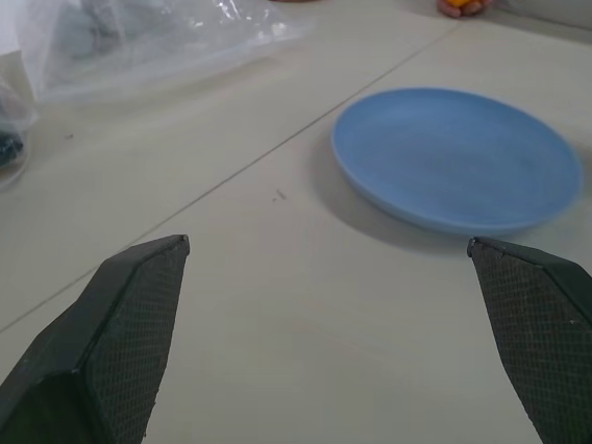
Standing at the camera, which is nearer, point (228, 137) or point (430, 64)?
point (228, 137)

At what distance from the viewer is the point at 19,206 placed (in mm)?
284

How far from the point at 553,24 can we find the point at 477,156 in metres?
0.445

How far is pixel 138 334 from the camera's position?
71 millimetres

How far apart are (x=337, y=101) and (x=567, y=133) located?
21.9 cm

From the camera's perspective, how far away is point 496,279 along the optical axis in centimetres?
9.1

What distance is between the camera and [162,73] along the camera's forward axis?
1.380ft

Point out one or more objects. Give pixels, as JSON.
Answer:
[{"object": "plate", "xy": [458, 158]}]

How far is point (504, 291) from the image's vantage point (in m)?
0.088

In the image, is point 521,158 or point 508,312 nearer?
point 508,312

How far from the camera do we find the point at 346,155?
0.322 meters

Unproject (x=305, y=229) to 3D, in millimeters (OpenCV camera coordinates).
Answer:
(7, 5, 277)

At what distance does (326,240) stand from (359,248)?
0.022 m

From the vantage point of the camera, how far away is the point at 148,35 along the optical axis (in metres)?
0.443

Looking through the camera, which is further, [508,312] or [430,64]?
[430,64]

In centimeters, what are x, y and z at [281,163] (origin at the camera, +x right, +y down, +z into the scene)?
(-1.1, -4.8, 33.4)

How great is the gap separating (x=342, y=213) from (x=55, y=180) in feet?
0.707

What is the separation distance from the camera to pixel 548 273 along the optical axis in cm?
7.4
